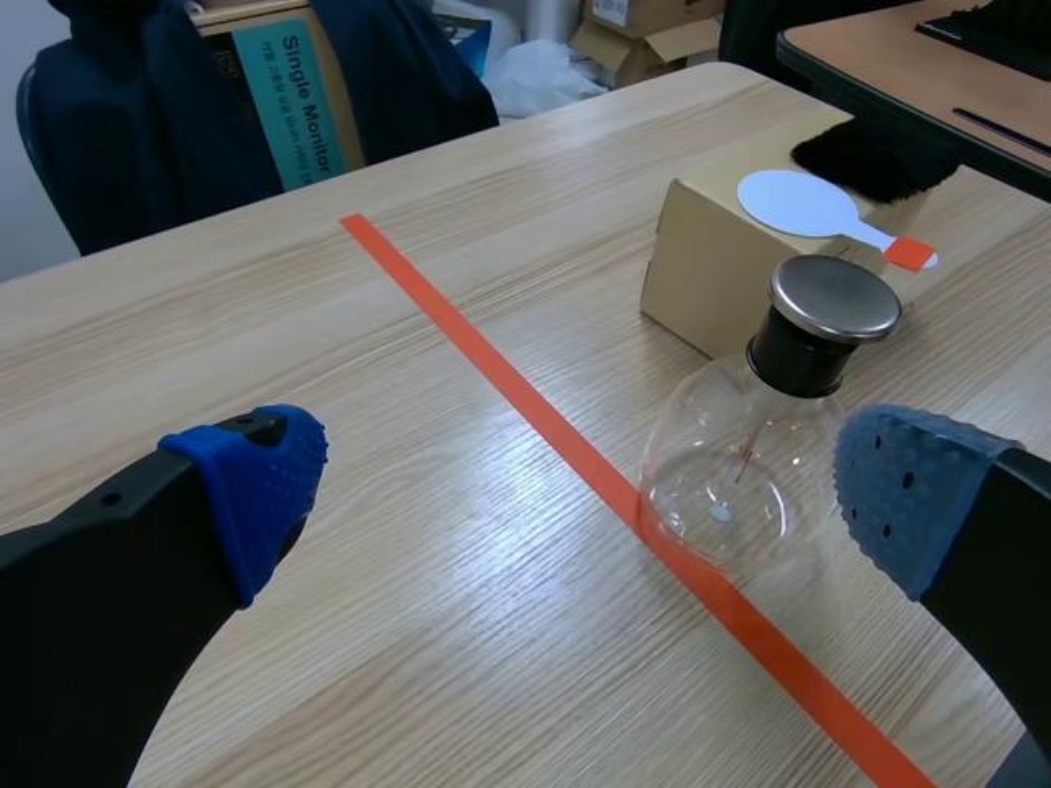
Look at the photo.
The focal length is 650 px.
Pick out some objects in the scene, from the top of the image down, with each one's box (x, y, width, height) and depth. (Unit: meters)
dark blue jacket: [30, 0, 468, 254], 0.538 m
tan cardboard box: [192, 0, 173, 190], 0.568 m
tan cardboard box: [571, 20, 150, 69], 1.753 m
white plastic bag: [483, 39, 123, 79], 1.769 m
tan cardboard box: [642, 105, 284, 253], 0.391 m
black fuzzy object: [792, 118, 167, 86], 0.380 m
white paddle: [737, 171, 201, 102], 0.366 m
orange tape strip: [342, 213, 592, 575], 0.289 m
orange tape strip: [883, 236, 53, 37], 0.343 m
clear glass bottle: [640, 256, 262, 319], 0.292 m

